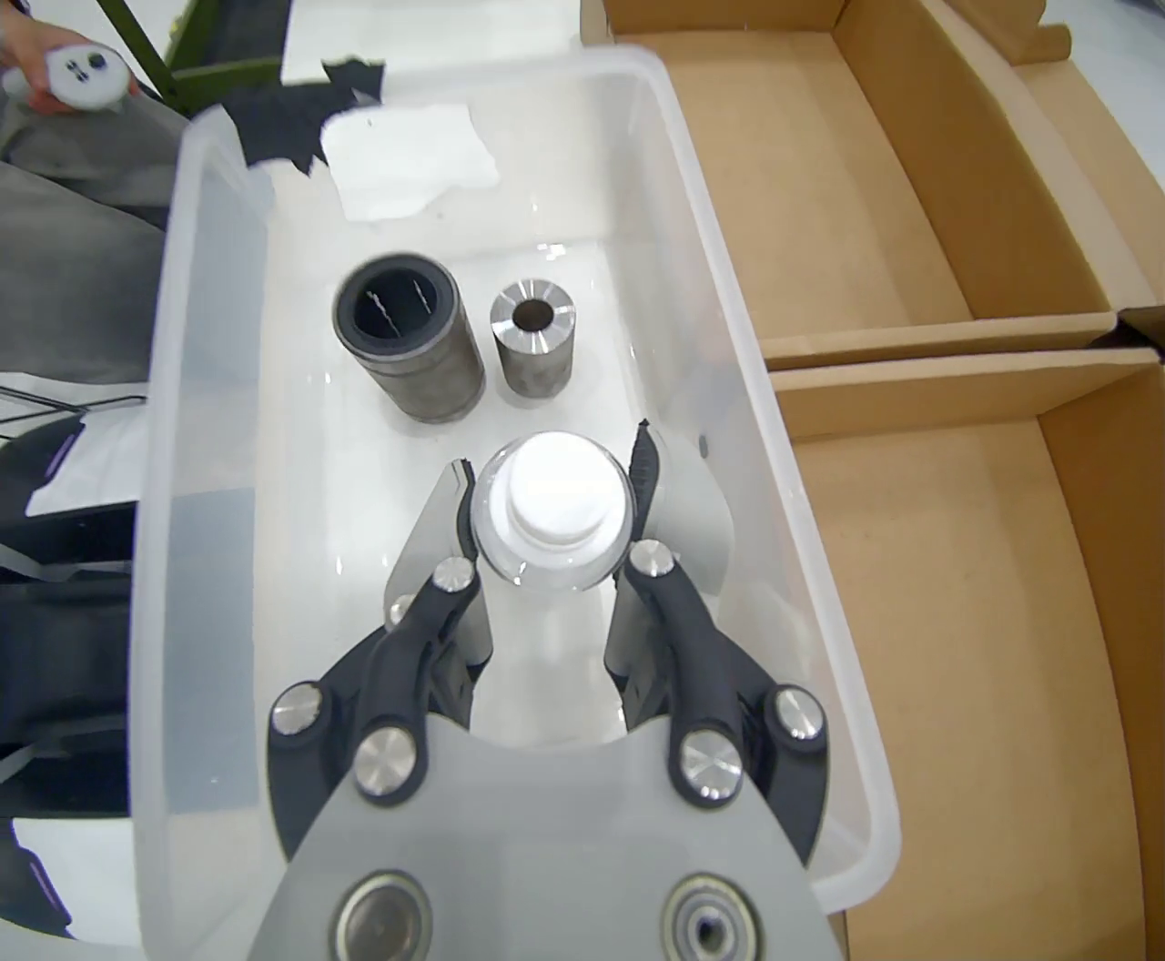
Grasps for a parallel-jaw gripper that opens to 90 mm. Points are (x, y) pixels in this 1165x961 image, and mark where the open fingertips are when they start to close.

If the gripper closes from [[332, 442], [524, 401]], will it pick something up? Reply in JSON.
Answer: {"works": false, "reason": "slips"}

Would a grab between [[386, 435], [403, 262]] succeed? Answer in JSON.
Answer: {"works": true}

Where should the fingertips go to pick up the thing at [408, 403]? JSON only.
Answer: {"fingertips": [[347, 382], [486, 305]]}

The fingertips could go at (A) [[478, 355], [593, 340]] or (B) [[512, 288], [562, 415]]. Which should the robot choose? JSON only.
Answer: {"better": "B", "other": "blocked"}

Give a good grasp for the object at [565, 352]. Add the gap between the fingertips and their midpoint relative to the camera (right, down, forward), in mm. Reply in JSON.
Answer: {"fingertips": [[563, 408], [577, 301]], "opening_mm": 60, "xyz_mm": [0, -55, 220]}

